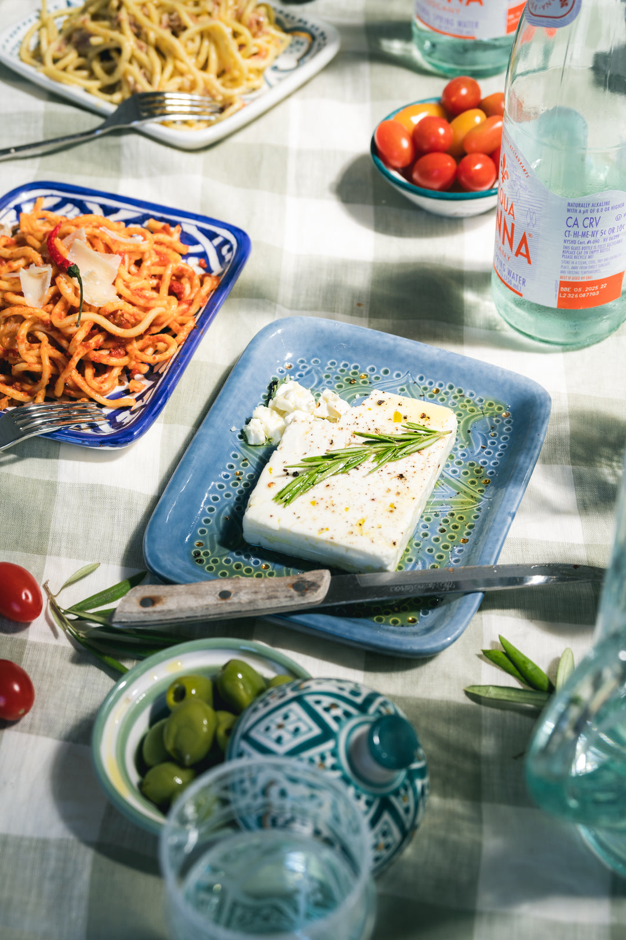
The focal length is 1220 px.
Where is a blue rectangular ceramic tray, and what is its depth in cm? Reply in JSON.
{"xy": [445, 517], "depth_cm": 57.0}
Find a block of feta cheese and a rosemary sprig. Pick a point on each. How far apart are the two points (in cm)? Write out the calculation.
Block of feta cheese: at (354, 495), depth: about 55.0 cm
Rosemary sprig: at (357, 457), depth: about 56.3 cm
Offset in the image plane: about 1.8 cm
Depth offset = 56.3 - 55.0 = 1.3 cm
Total distance = sqrt(offset in the image plane^2 + depth offset^2) = sqrt(1.8^2 + 1.3^2) = 2.2 cm
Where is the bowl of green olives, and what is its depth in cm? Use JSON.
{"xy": [178, 719], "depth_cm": 45.6}
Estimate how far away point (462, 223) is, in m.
0.743
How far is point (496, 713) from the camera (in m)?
0.504
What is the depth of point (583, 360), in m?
0.659
